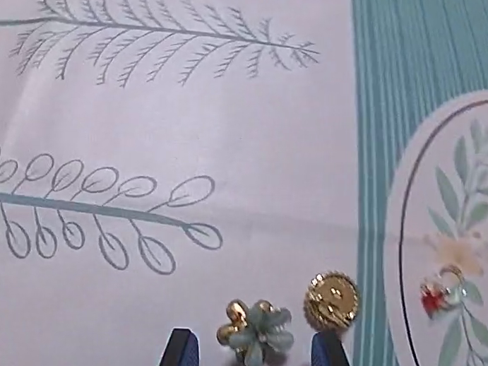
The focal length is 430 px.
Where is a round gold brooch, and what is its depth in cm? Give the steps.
Position in the image: (332, 299)
Opposite edges: (304, 295), (359, 308)
Size in the image = √((359 - 304)² + (308 - 295)²) = 57 px
Actual size ≈ 2.0 cm
Distance = focal length · actual size / size in the image = 430 · 2.0 / 57 = 15.1 cm
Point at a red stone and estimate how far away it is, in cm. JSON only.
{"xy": [445, 289], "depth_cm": 15.7}
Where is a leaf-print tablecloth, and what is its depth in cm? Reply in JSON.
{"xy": [99, 118], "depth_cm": 15.2}
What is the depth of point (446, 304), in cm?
15.5
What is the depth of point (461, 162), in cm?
17.8
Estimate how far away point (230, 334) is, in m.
0.136
